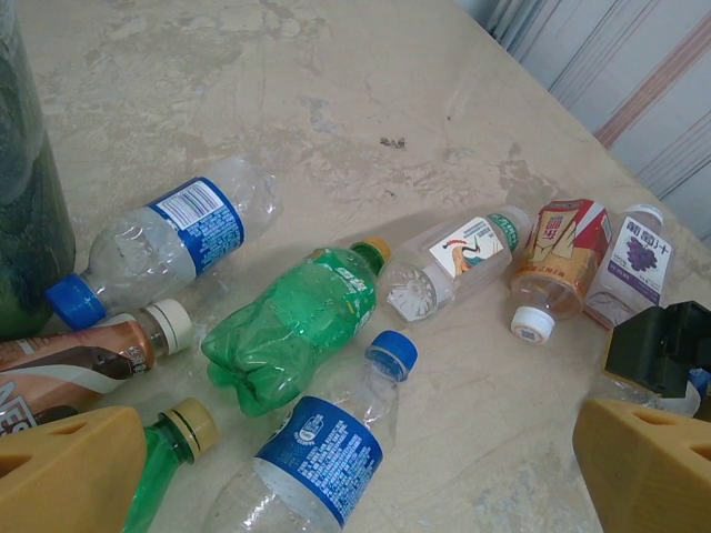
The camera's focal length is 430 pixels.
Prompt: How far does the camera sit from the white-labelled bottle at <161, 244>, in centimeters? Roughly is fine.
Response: 25 cm, roughly.

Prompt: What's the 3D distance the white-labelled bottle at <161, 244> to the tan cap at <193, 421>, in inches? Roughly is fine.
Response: Around 4 in.

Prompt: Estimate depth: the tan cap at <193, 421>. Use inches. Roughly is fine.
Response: It's roughly 9 in from the lens.

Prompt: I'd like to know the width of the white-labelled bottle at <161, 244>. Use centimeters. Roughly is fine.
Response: 5 cm wide.

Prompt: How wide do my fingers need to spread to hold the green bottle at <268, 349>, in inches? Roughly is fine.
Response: 2 in

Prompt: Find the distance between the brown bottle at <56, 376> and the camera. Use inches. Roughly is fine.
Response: Roughly 8 in from the viewpoint.

